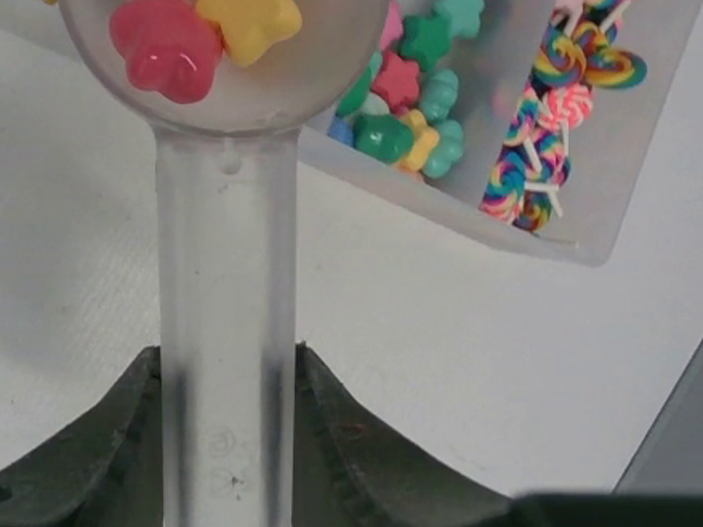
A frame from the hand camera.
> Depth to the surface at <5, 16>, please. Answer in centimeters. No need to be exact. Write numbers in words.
twenty-one centimetres
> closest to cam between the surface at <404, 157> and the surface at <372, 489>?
the surface at <372, 489>
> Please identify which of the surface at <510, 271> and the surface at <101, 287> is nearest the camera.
the surface at <101, 287>
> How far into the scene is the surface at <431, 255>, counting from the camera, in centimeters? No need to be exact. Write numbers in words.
thirty-four centimetres
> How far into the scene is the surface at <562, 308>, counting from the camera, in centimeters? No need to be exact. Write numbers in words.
thirty-eight centimetres
